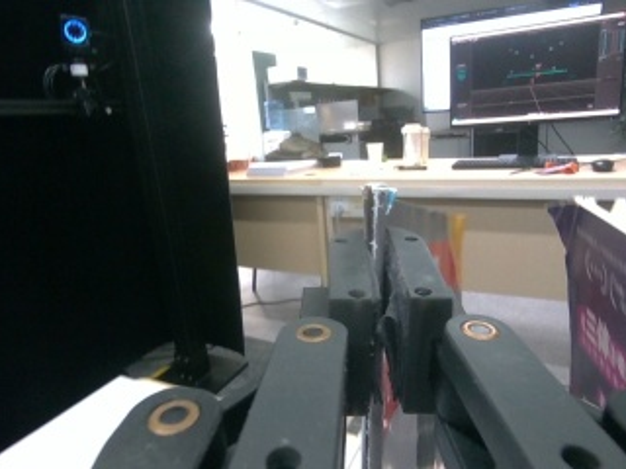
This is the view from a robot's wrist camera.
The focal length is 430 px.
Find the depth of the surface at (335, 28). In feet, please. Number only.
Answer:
16.3
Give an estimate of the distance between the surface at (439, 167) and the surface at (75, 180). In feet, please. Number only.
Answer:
4.1
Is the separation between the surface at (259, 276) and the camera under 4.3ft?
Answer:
no
